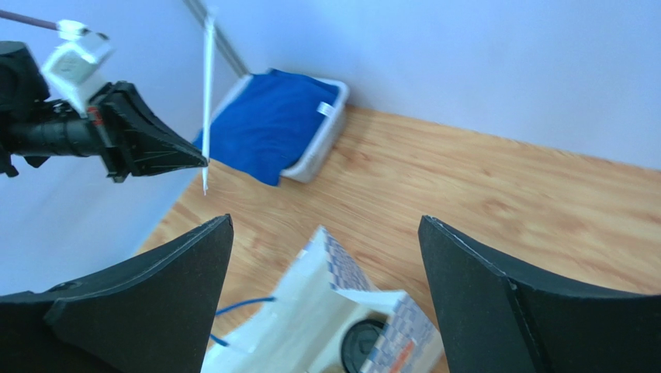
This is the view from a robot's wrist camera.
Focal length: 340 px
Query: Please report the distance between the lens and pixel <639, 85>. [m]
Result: 0.45 m
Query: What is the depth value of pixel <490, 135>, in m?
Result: 0.68 m
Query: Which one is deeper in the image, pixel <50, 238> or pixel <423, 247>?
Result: pixel <50, 238>
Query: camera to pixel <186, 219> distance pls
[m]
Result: 0.88 m
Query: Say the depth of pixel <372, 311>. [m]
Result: 0.53 m
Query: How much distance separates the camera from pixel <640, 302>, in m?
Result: 0.04 m
